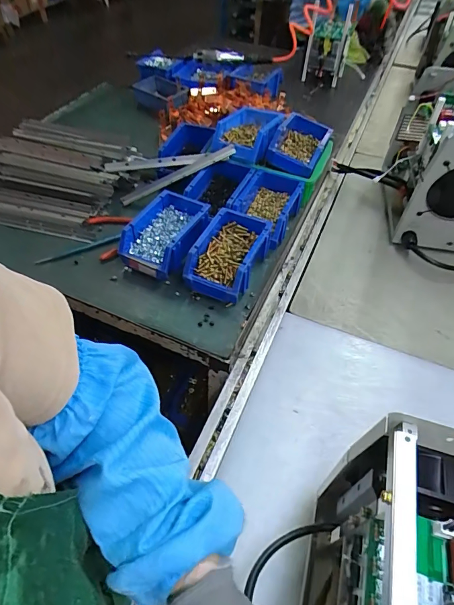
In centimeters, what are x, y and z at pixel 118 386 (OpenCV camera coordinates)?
(-9.2, 7.2, 32.3)

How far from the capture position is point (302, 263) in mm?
743

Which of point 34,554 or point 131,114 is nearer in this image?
point 34,554

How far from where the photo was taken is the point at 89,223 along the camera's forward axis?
768 mm

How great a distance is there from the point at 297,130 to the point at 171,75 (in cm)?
48.0

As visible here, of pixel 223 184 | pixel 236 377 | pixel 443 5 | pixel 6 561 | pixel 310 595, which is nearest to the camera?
pixel 6 561

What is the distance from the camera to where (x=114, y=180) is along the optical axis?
0.78 meters

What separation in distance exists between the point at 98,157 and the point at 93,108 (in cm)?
53.9

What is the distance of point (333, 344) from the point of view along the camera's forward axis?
0.62m

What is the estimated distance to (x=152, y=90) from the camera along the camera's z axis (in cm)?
113.5

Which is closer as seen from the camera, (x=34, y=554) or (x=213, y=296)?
(x=34, y=554)

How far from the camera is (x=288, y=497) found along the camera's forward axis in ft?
1.58

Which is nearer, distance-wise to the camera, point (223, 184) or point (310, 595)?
point (310, 595)

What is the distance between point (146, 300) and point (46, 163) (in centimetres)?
42.4

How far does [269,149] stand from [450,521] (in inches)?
26.95

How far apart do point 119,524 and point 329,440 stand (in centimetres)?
32.4

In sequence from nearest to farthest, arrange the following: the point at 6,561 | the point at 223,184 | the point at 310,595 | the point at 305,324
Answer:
the point at 6,561 → the point at 310,595 → the point at 305,324 → the point at 223,184

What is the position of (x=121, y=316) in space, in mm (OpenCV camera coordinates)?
(-170, 22, 617)

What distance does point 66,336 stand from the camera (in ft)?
0.95

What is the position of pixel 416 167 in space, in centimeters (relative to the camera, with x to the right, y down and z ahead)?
(37.4, -26.8, 75.3)

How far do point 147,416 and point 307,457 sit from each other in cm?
28.9

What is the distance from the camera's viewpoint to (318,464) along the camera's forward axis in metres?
0.50

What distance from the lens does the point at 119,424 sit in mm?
310
